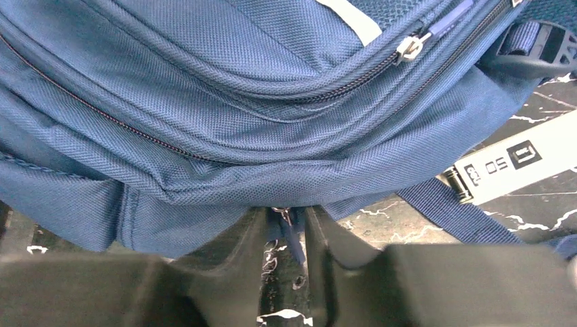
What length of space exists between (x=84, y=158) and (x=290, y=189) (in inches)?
2.99

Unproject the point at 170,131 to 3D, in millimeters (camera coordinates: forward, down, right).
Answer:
(108, -13, -44)

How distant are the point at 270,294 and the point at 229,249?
10.5 centimetres

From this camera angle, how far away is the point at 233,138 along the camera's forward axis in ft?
0.363

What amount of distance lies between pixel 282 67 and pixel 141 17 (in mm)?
56

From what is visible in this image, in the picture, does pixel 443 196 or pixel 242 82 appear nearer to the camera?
pixel 242 82

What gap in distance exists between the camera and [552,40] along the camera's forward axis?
0.143 meters

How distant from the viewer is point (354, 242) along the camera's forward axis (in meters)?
0.087

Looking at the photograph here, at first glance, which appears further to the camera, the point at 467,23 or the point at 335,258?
the point at 467,23

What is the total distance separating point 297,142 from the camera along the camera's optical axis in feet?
0.375

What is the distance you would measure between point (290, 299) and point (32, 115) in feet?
0.497

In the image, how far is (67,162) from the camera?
0.407ft

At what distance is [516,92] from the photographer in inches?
5.95

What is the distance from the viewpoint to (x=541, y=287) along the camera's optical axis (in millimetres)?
31

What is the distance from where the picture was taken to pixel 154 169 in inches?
4.10

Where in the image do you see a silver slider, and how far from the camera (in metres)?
(411,48), 0.114 metres

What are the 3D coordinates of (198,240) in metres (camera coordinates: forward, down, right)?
(0.149, 0.037, -0.046)

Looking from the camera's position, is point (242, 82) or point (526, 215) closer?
point (242, 82)
